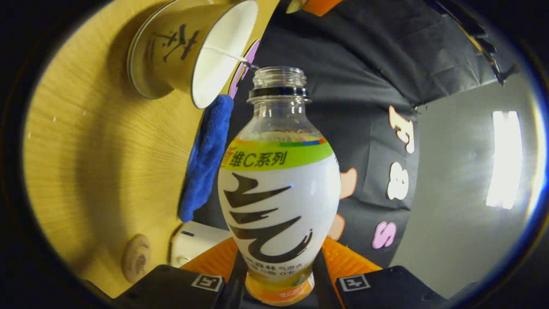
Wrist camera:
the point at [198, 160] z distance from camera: 38.4cm
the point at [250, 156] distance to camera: 6.7cm
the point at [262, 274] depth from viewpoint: 8.2cm
